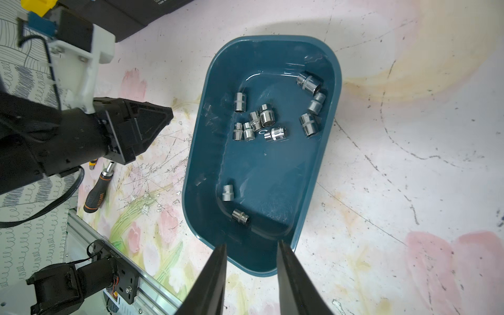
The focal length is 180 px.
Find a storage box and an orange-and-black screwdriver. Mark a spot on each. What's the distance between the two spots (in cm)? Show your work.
Storage box: at (272, 169), depth ≈ 25.8 cm
Orange-and-black screwdriver: at (95, 196), depth ≈ 45.8 cm
Difference in the image plane ≈ 44.1 cm
Depth difference = 45.8 - 25.8 = 20.0 cm
Distance = √(difference in the image plane² + depth difference²) = √(44.1² + 20.0²) = 48.4 cm
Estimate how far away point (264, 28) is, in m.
0.269
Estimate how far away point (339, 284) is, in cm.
21.6
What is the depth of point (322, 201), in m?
0.227
